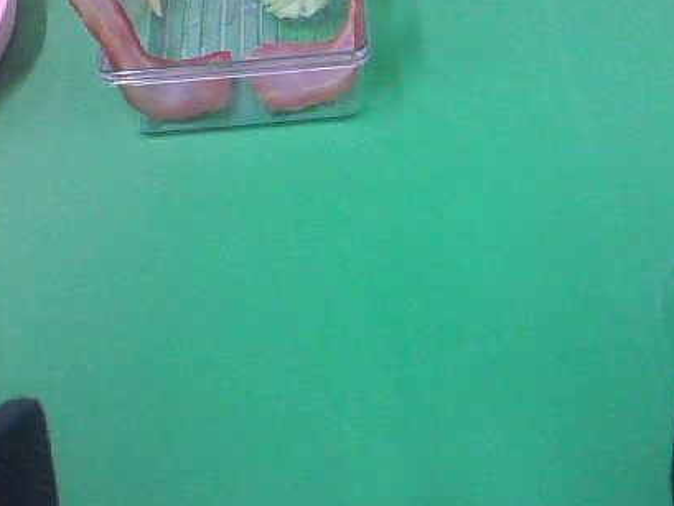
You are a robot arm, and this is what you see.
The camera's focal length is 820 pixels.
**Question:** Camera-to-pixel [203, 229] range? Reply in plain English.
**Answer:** Roughly 15.8 in.

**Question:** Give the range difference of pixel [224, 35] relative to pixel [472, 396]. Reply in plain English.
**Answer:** 5.0 in.

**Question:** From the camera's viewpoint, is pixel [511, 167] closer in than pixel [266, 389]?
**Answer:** No.

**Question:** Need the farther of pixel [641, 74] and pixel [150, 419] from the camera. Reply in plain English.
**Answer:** Probably pixel [641, 74].

